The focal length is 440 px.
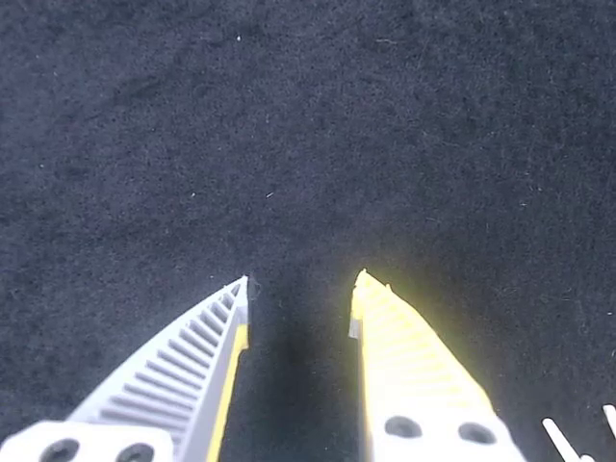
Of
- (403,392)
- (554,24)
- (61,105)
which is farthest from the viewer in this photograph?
(554,24)

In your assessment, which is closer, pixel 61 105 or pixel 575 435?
pixel 61 105

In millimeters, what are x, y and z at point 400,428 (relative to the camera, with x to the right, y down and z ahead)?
(19, 37, 79)

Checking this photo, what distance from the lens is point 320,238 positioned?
161 mm

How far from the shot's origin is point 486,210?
6.73 inches

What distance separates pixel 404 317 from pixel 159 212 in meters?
0.089

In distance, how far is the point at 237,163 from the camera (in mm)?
155

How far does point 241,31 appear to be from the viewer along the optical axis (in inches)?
6.02

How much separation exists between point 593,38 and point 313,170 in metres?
0.126

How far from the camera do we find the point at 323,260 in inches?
6.37

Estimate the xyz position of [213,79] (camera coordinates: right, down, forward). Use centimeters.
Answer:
(-2.9, -5.1, 15.2)

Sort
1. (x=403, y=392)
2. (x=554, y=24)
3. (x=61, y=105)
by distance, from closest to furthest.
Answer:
(x=403, y=392) → (x=61, y=105) → (x=554, y=24)

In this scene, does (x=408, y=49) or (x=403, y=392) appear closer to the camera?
(x=403, y=392)

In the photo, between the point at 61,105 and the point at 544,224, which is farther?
the point at 544,224

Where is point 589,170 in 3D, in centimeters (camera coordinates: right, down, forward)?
(11.8, -2.2, 17.7)

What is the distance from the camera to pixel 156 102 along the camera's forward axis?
0.150m

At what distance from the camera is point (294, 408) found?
0.532ft

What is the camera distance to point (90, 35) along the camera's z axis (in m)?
0.146

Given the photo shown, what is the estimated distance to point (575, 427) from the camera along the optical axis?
0.602ft

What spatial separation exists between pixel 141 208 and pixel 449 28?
130 millimetres

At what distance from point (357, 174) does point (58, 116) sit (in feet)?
0.342

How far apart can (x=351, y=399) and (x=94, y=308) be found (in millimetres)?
98

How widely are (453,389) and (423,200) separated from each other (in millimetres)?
91
